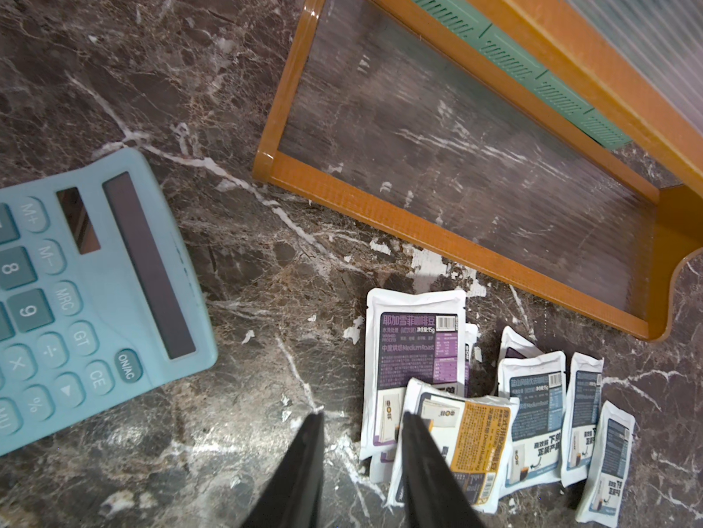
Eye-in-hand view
> Let me know the depth of pixel 16,437. Report lengths in centimetres.
About 15.6 centimetres
> depth of the calculator located at 67,298
Report lengths in centimetres.
About 15.9 centimetres
> Would pixel 310,418 be more than 20 centimetres from the camera in this shot?
No
> Is pixel 281,284 set back farther from the camera than pixel 487,353?
No
> Is the distance from the camera to pixel 620,374 greater than the distance to pixel 580,364?
Yes
> Distance from camera to pixel 121,331: does it exceed 9.8 centimetres?
Yes
> How far apart, point to point, are the calculator located at 67,298 and pixel 310,418 (centimetres)?
About 15.3 centimetres
